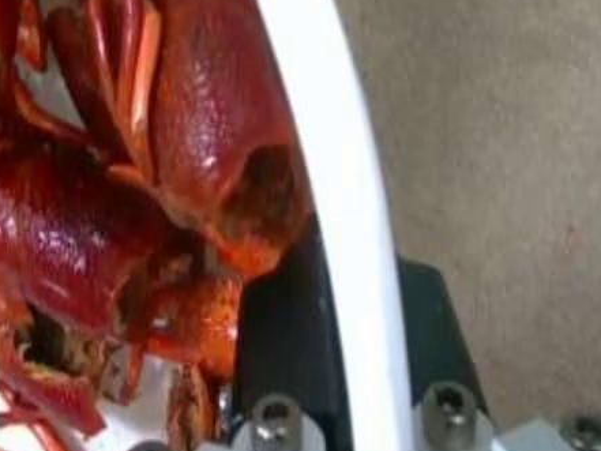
Q1. How far away does pixel <594, 101> sit from the point where this was shot? (Unit: inches) A rough figure will do.
A1. 26 inches

Q2. Guess how far pixel <502, 380> is from the lens. (Unit: inches) A rough figure will do.
A2. 29 inches

Q3. So how far away from us is pixel <483, 91> in this picture? (Unit: inches) A rough figure will do.
A3. 28 inches

Q4. Compute the depth of pixel <522, 273> in camera coordinates. (Unit: inches) A rough figure will do.
A4. 28 inches

Q5. From this vantage point, how far off is pixel <598, 8>? (Unit: inches) A rough figure will do.
A5. 26 inches

